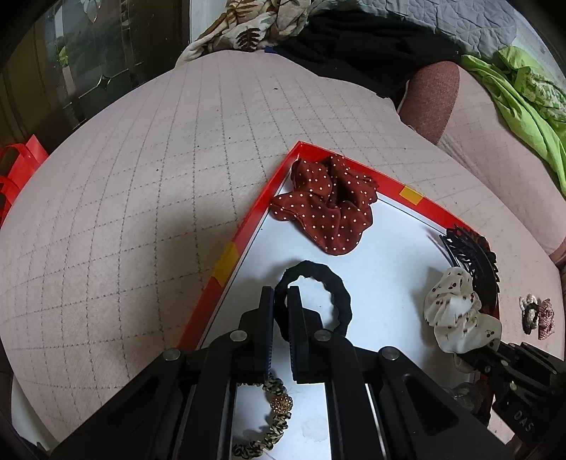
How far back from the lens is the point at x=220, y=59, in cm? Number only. 37.9
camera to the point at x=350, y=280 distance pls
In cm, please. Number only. 15.3
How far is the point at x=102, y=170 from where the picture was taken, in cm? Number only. 18.4
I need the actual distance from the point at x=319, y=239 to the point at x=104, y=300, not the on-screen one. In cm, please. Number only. 17.2
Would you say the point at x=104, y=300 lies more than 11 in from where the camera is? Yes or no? No.
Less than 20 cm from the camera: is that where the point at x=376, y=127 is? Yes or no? No.
